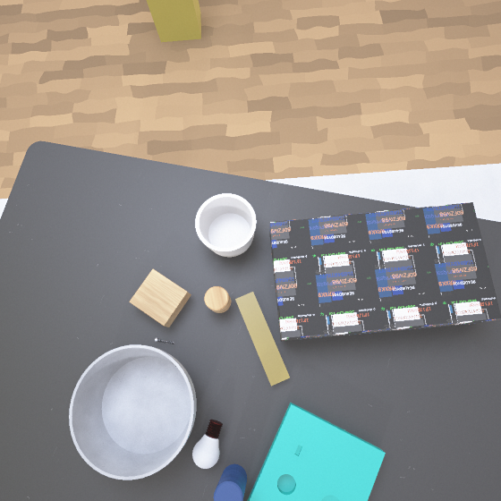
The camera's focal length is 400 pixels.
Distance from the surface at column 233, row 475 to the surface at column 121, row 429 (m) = 0.127 meters
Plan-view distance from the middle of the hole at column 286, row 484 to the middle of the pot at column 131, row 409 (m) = 0.156 meters
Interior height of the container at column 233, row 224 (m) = 0.039 meters
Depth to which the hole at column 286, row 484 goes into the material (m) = 0.008 meters
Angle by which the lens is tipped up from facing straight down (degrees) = 15 deg
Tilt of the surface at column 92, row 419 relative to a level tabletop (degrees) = 75 deg
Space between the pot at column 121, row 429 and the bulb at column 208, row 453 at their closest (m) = 0.011 meters
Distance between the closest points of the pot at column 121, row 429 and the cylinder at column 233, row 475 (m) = 0.043 meters
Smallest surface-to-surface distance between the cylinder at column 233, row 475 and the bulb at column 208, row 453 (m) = 0.011 meters
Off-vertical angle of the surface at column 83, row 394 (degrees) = 6 deg
